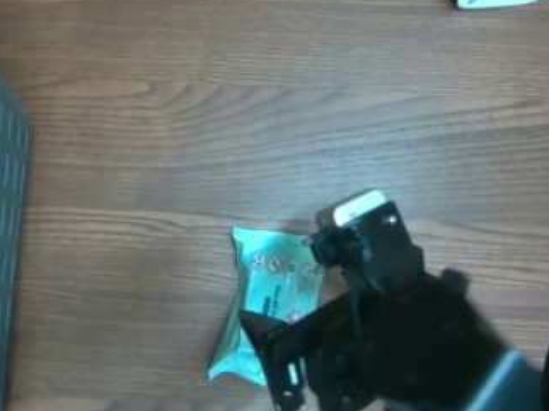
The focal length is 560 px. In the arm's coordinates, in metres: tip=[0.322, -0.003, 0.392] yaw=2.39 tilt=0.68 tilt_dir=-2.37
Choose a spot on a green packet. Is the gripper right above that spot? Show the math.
Green packet: pixel (280, 272)
Going straight down, the gripper lands at: (225, 301)
Gap right in the image ≈ 0.046 m
Gap up in the image ≈ 0.025 m
Image right, in the arm's axes = (cos(yaw), sin(yaw)) = (cos(2.39), sin(2.39)) = (-0.731, 0.683)
Image up, in the arm's axes = (-sin(yaw), cos(yaw)) = (-0.683, -0.731)
Move = gap right * image right + gap up * image up = 0.046 * (-0.731, 0.683) + 0.025 * (-0.683, -0.731) = (-0.051, 0.013) m
New position = tip + move = (0.322, -0.003) + (-0.051, 0.013) = (0.271, 0.010) m
Distance to move = sqrt((-0.051)^2 + 0.013^2) = 0.053 m
Lined up (within 0.02 m)? 0.053 >= 0.02, so no
